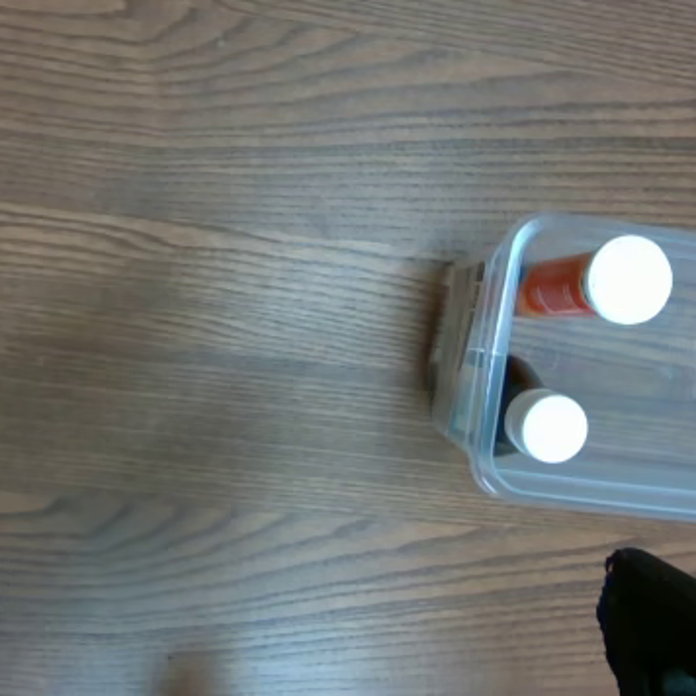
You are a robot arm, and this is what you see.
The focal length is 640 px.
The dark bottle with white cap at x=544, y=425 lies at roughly 27 cm from the camera.
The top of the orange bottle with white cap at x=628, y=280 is 14 cm above the table.
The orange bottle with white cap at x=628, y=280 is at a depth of 24 cm.
